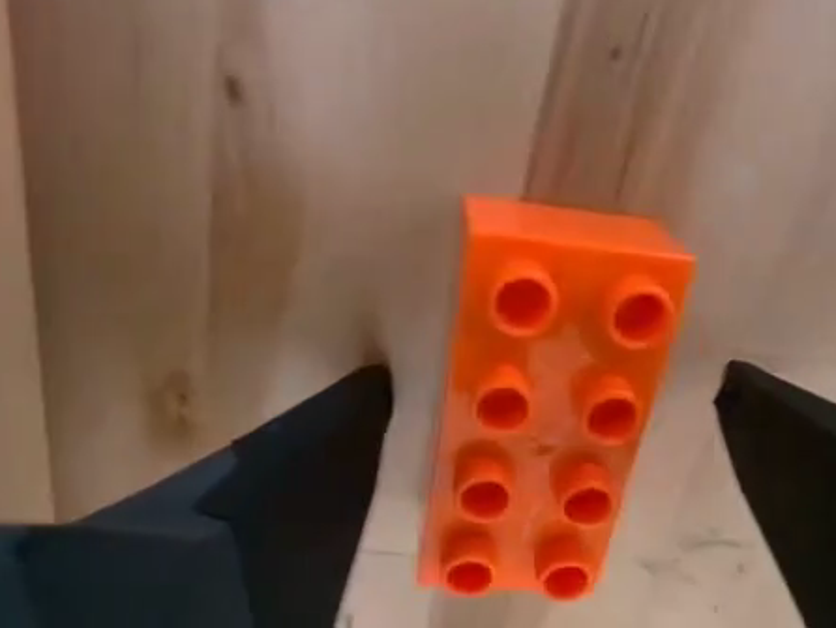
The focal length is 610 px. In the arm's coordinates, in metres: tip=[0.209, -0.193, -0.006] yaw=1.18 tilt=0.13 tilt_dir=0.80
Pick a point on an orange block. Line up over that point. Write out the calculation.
Orange block: pixel (574, 278)
Where the gripper would land: (550, 402)
Gap right in the picture: about -0.002 m
Gap up in the picture: about 0.031 m
Picture right, in the arm's axes = (cos(yaw), sin(yaw)) = (cos(1.18), sin(1.18)) = (0.381, 0.925)
Picture up, in the arm's axes = (-sin(yaw), cos(yaw)) = (-0.925, 0.381)
Move = gap right * picture right + gap up * picture up = -0.002 * (0.381, 0.925) + 0.031 * (-0.925, 0.381) = (-0.029, 0.010) m
Goal = tip + move = (0.209, -0.193) + (-0.029, 0.010) = (0.180, -0.183) m
Length of the move = sqrt((-0.029)^2 + 0.010^2) = 0.031 m
Lined up to begin with (within 0.02 m)? 0.031 >= 0.02, so no
